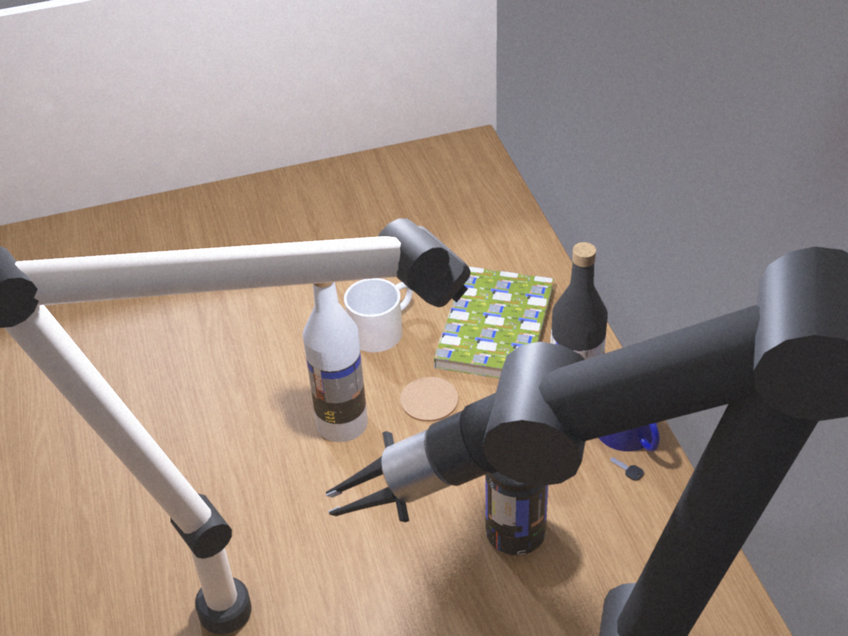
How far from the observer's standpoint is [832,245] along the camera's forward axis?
9.812 ft

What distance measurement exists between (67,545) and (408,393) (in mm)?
529

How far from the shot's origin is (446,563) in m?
1.59

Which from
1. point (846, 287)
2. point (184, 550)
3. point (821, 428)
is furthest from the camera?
point (821, 428)

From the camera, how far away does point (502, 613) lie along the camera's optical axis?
1.53 metres

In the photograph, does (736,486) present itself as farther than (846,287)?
Yes

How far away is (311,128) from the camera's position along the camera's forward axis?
86.21 inches

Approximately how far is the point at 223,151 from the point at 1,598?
3.001 feet

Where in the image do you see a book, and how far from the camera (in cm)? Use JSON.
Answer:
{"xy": [492, 321], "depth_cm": 187.9}

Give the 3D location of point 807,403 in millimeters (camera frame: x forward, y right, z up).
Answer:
(957, 306, -68)

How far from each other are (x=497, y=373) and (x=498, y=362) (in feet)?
0.06

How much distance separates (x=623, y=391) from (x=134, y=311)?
3.638 ft

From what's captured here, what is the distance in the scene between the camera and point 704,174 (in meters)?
3.22

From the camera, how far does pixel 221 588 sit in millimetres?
1476

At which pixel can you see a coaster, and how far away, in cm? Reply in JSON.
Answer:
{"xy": [429, 398], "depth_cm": 179.2}

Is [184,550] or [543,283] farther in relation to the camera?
[543,283]

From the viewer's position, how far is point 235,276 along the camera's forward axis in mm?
1107

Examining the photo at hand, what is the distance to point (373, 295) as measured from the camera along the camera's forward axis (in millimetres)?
1901

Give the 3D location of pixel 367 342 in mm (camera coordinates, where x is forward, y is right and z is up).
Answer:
(1859, -88, -38)
